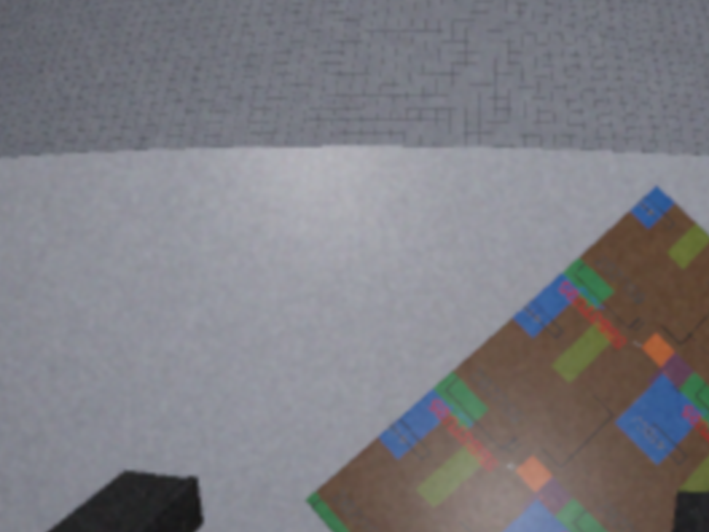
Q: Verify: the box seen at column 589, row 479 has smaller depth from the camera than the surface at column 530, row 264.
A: Yep.
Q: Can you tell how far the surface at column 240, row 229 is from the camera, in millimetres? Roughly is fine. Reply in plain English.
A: I'd say 324 mm.
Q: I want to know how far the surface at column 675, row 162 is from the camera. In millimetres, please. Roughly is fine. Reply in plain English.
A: That's 306 mm.
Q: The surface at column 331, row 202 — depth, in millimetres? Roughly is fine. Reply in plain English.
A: Somewhere near 322 mm.
